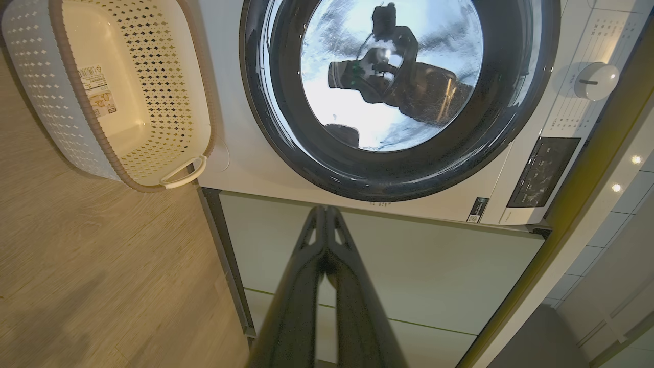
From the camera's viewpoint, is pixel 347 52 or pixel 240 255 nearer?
pixel 347 52

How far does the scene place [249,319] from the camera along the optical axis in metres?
0.999

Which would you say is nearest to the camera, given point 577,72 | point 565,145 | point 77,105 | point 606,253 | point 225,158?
point 77,105

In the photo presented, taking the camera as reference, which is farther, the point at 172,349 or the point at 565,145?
the point at 172,349

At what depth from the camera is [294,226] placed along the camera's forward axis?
656 millimetres

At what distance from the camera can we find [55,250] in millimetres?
366

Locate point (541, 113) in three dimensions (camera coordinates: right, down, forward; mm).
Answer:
(360, -106, 409)

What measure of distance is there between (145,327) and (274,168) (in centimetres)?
47.3

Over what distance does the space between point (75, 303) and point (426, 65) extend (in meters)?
0.720

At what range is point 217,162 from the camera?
1.968 feet

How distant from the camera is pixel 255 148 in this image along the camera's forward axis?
1.826ft

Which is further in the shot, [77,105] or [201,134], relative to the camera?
[201,134]

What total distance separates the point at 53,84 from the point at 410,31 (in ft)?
1.605

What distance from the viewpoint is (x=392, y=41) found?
41.6cm

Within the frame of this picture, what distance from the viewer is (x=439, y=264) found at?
0.616 m

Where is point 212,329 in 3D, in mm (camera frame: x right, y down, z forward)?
(-393, 526, 845)

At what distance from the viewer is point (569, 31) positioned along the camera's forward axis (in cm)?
34.7

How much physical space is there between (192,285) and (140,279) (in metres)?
0.205

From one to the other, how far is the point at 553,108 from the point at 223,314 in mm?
1100

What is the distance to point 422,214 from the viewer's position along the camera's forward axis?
55.0 cm

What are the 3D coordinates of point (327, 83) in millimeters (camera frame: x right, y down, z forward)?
(2, -170, 460)

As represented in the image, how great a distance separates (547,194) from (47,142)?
2.814 ft

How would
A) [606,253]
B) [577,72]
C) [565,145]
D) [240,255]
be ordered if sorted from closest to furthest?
1. [577,72]
2. [565,145]
3. [240,255]
4. [606,253]
